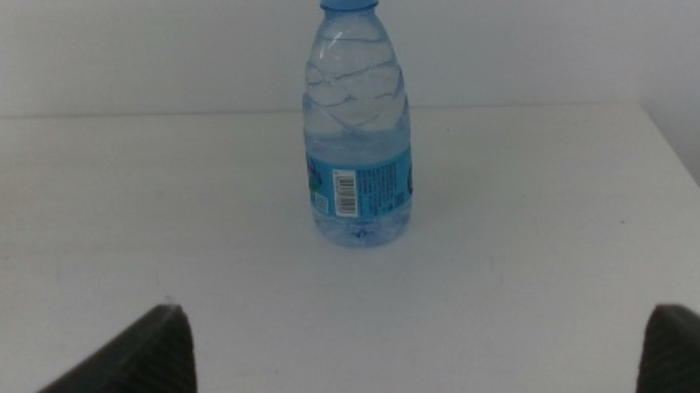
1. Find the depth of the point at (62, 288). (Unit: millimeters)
446 mm
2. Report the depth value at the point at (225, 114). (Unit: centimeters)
67.0 cm
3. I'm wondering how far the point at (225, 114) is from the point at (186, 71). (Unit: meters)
0.050 m
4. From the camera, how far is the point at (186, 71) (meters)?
0.655 m
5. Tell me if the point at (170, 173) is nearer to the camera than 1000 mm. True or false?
true
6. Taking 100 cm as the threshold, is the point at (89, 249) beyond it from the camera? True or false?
false
